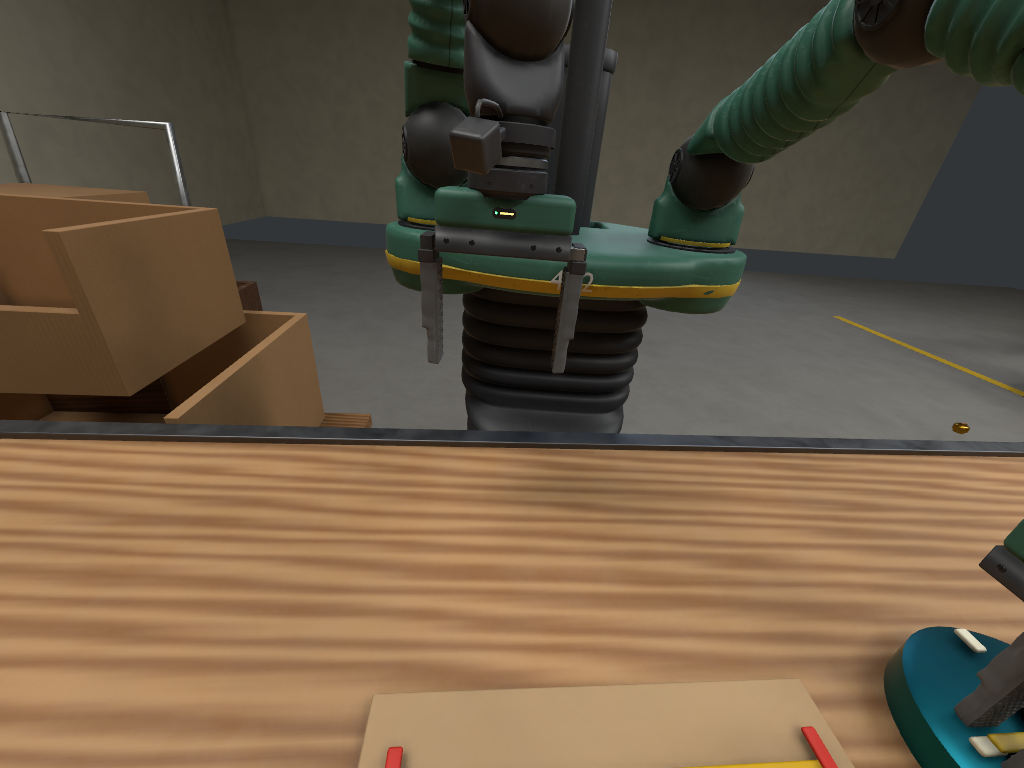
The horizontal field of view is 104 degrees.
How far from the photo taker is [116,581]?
0.364 m

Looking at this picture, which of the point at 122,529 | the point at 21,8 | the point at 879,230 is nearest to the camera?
the point at 122,529

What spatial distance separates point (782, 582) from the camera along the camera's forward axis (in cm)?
41.4

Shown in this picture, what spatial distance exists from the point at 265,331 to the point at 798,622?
1633 mm

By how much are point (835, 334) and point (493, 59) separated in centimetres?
498.7

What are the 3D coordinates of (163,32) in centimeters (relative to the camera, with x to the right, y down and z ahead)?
(-494.5, -498.8, 566.8)

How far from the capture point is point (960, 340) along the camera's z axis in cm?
415.2

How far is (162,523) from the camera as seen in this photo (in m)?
0.424

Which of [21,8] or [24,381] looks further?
[21,8]

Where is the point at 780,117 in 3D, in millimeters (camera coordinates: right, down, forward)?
(265, -263, 394)

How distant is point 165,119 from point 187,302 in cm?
721.1

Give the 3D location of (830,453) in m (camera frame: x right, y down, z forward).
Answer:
(0.502, 0.109, 0.629)

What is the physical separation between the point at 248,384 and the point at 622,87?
9.422 metres

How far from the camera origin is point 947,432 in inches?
95.72

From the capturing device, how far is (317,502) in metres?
0.465

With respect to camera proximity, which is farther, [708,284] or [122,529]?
[708,284]

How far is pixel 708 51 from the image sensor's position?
7702 mm

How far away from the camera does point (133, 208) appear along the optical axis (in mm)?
1131

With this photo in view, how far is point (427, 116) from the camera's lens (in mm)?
528

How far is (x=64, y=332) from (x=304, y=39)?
30.581 ft

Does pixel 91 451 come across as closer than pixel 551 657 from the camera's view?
No

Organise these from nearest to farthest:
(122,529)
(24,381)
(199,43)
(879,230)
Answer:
(122,529) → (24,381) → (199,43) → (879,230)

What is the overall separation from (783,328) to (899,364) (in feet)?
3.104
